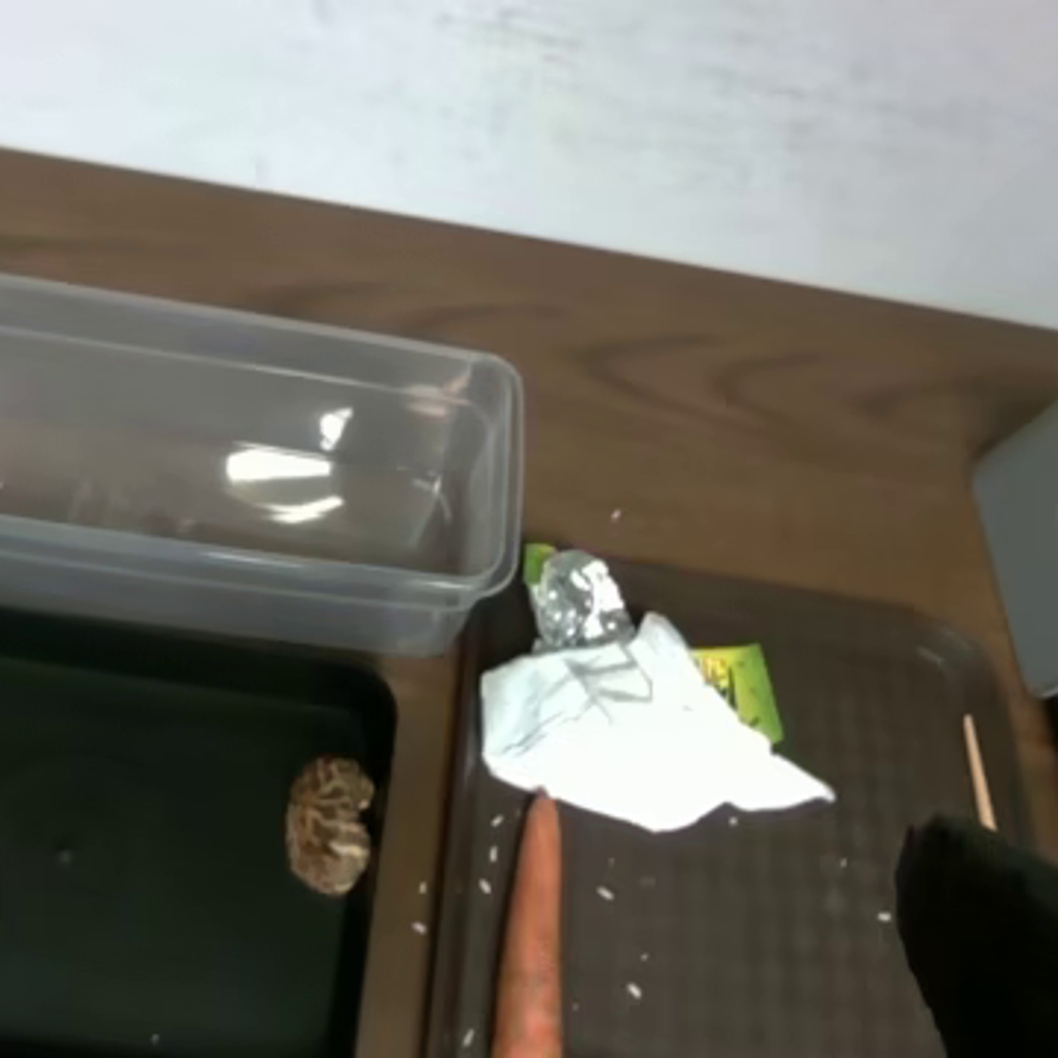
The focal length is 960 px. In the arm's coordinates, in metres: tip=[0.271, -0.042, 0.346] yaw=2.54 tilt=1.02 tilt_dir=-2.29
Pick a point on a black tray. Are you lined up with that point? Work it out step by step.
Black tray: pixel (107, 739)
Spot straight below the gripper: (285, 1049)
Error right in the picture ≈ -0.094 m
Error up in the picture ≈ 0.126 m
Picture right, in the arm's axes = (cos(yaw), sin(yaw)) = (cos(2.54), sin(2.54)) = (-0.824, 0.566)
Picture up, in the arm's axes = (-sin(yaw), cos(yaw)) = (-0.566, -0.824)
Move = error right * picture right + error up * picture up = -0.094 * (-0.824, 0.566) + 0.126 * (-0.566, -0.824) = (0.006, -0.157) m
Target = tip + move = (0.271, -0.042) + (0.006, -0.157) = (0.277, -0.199) m
Distance to move = sqrt(0.006^2 + (-0.157)^2) = 0.157 m
Lined up (within 0.02 m)? 0.157 >= 0.02, so no
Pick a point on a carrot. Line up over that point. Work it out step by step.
Carrot: pixel (533, 944)
Spot straight below the gripper: (285, 1049)
Error right in the picture ≈ 0.100 m
Error up in the picture ≈ 0.040 m
Picture right, in the arm's axes = (cos(yaw), sin(yaw)) = (cos(2.54), sin(2.54)) = (-0.824, 0.566)
Picture up, in the arm's axes = (-sin(yaw), cos(yaw)) = (-0.566, -0.824)
Move = error right * picture right + error up * picture up = 0.100 * (-0.824, 0.566) + 0.040 * (-0.566, -0.824) = (-0.105, 0.024) m
Target = tip + move = (0.271, -0.042) + (-0.105, 0.024) = (0.166, -0.018) m
Distance to move = sqrt((-0.105)^2 + 0.024^2) = 0.108 m
Lined up to begin with (within 0.02 m)? 0.108 >= 0.02, so no
